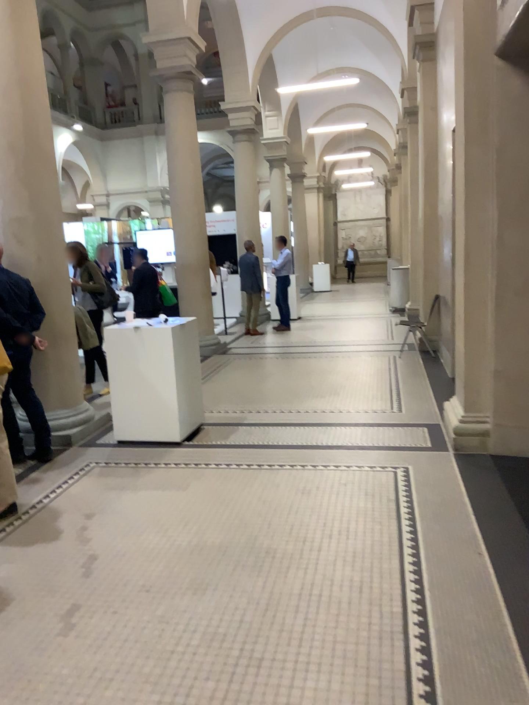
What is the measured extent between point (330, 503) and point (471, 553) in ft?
3.01

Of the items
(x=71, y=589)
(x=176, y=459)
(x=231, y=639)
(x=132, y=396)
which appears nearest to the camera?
(x=231, y=639)

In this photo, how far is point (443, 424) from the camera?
4773 mm

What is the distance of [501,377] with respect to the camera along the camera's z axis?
13.5 feet

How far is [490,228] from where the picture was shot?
4020 mm

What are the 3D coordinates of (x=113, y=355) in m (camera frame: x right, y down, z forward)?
(-1.27, 0.04, 4.89)

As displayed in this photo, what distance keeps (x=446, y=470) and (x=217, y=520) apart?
1585 millimetres

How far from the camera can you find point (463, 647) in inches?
88.0

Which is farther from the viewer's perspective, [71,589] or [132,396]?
[132,396]

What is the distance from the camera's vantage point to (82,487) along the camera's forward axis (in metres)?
4.07

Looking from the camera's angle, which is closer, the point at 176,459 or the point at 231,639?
the point at 231,639

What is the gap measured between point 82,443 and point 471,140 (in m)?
3.83

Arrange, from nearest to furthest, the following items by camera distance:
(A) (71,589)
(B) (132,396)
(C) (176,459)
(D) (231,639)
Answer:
1. (D) (231,639)
2. (A) (71,589)
3. (C) (176,459)
4. (B) (132,396)

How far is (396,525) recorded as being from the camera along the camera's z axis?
3.23m

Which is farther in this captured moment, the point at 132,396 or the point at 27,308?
the point at 132,396

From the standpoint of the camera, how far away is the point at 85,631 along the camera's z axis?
247 centimetres

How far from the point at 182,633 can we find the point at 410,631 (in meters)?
0.93

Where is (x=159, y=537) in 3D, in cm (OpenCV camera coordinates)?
(-59, 104, 327)

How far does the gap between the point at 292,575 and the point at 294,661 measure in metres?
0.59

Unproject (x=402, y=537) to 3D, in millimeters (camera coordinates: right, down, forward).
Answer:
(723, 987, 3102)

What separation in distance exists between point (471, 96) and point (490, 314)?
1.48 meters

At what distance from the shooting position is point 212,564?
9.63ft

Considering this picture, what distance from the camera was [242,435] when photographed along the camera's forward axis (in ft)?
16.3
